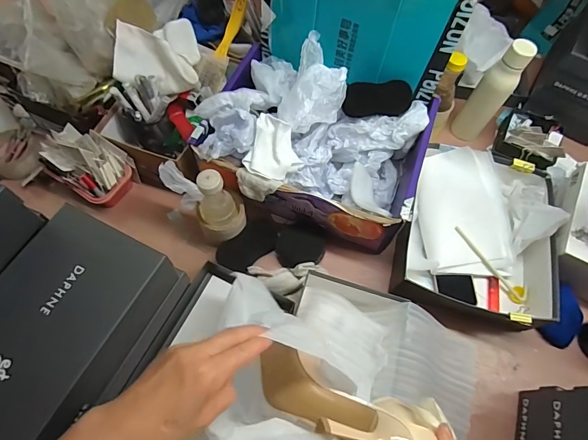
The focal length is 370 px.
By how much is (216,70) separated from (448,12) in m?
0.472

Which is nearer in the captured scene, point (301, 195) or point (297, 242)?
point (301, 195)

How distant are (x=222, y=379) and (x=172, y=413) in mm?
44

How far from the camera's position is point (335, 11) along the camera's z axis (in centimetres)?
64.4

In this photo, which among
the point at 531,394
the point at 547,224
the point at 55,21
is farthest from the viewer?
the point at 55,21

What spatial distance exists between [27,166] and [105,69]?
265 mm

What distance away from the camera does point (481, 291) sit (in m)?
0.703

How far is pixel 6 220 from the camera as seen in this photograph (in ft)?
1.547

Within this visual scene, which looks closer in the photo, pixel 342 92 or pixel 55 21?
pixel 342 92

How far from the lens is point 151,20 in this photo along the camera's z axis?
2.668ft

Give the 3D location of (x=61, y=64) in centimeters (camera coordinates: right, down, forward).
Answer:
(-45.4, -30.4, 72.0)

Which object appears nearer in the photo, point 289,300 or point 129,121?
point 289,300

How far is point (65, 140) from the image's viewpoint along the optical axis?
71.6 centimetres

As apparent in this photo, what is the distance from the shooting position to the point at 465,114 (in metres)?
0.832

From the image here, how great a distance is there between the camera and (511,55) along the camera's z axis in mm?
698

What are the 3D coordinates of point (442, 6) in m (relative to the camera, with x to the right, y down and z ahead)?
(0.231, -0.332, 0.572)

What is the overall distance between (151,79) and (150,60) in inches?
2.49

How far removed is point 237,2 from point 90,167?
45.2 cm

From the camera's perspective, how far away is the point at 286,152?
2.121 ft

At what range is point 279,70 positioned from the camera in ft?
2.359

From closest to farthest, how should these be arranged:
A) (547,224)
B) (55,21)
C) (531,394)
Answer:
(531,394)
(547,224)
(55,21)

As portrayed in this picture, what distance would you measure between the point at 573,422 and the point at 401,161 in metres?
0.509

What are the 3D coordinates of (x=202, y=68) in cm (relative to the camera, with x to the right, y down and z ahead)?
(-19.8, -32.9, 79.7)
